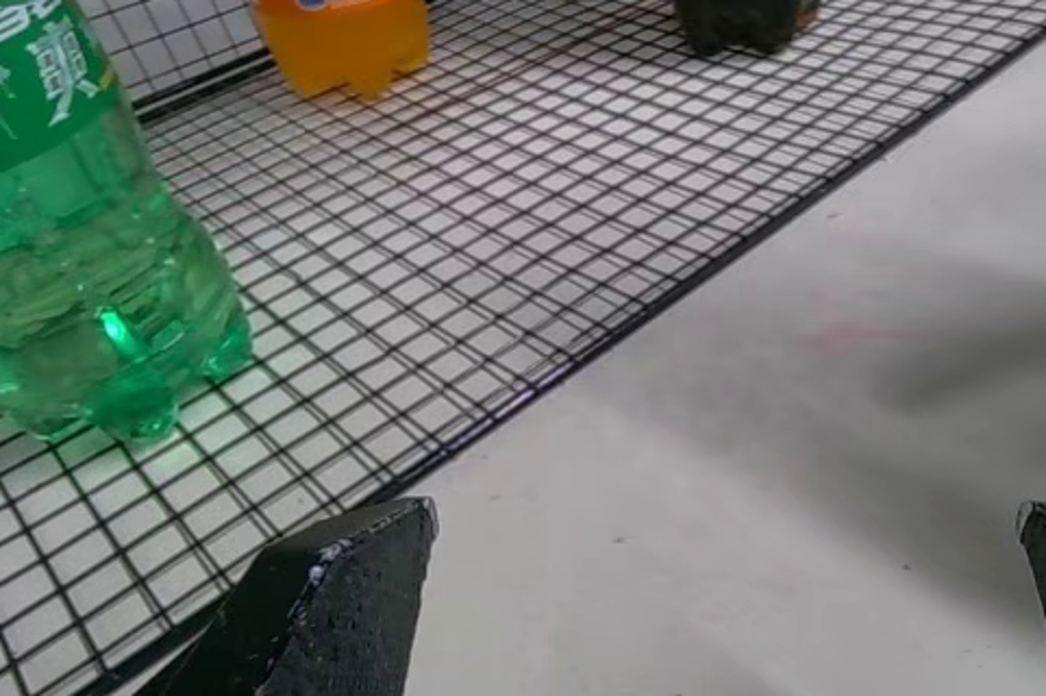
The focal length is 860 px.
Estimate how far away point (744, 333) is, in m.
0.208
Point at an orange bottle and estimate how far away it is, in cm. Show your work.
Location: (338, 3)
Edge pixels: (255, 18), (427, 18)
Size in pixels = 427 − 255 = 172 px
True size ≈ 6.3 cm
Depth = focal length × true size ÷ size in pixels = 860 × 6.3 ÷ 172 = 31.5 cm
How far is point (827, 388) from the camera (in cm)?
19.1
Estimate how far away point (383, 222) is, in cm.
27.2
